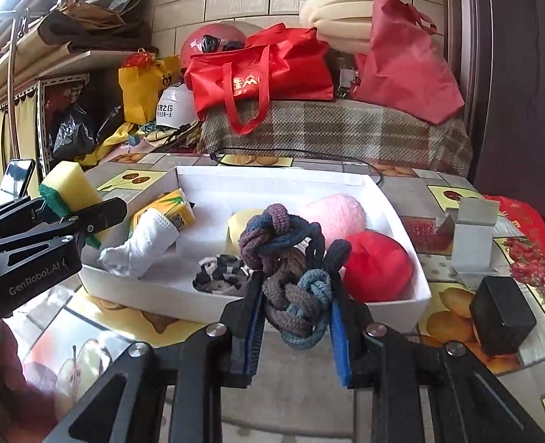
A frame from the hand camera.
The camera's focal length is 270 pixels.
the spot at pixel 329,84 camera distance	603 mm
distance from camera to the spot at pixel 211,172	377 mm
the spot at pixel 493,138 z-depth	471 mm
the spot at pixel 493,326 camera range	138 mm
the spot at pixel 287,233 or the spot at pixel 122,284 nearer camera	The spot at pixel 287,233
